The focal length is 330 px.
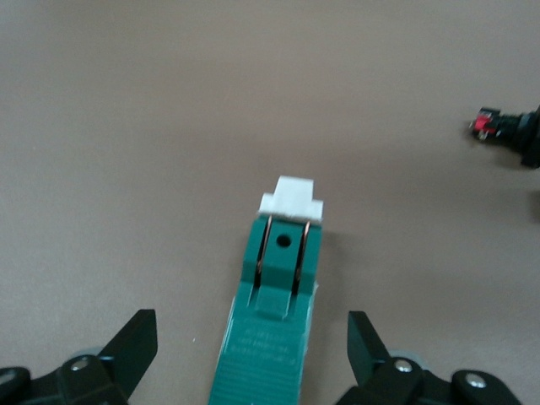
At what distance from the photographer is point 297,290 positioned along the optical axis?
0.186 meters

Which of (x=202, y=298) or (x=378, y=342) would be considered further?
(x=202, y=298)

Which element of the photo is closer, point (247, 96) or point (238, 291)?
point (238, 291)

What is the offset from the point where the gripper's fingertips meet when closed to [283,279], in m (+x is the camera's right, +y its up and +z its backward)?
(0.016, 0.022, -0.016)

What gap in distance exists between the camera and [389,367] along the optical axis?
0.346 feet

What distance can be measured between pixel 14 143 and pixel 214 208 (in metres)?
0.199

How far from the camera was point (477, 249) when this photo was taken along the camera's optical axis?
234mm

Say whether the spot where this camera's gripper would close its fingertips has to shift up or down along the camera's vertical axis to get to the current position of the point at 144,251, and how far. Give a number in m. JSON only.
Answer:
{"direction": "up", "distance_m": 0.030}

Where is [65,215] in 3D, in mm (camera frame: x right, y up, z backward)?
(-159, -7, -248)

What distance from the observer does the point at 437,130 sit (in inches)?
11.83

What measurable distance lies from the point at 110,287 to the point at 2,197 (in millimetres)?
129

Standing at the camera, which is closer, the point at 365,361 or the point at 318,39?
the point at 365,361

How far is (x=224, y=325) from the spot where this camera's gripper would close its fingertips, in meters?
0.046

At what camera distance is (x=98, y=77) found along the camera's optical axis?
0.343 meters

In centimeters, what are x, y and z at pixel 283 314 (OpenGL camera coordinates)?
(0.6, -5.8, -17.5)

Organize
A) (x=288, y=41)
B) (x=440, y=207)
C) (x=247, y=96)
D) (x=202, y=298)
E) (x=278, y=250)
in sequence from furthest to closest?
(x=288, y=41) → (x=247, y=96) → (x=440, y=207) → (x=202, y=298) → (x=278, y=250)

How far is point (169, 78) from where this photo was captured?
0.342m

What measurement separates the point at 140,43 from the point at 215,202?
25.0cm

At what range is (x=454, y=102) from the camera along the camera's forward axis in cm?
32.2

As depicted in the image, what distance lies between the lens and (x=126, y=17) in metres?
0.411

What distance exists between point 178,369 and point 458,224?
0.219 meters

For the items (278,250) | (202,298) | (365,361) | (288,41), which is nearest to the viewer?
(365,361)

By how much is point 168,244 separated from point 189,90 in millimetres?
174

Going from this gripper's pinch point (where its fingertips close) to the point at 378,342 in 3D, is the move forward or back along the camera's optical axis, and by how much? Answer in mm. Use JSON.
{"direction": "back", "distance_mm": 44}

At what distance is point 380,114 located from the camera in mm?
312

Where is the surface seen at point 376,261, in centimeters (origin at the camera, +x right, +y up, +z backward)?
(7.3, -3.9, -22.8)

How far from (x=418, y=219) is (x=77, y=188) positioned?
0.886 feet
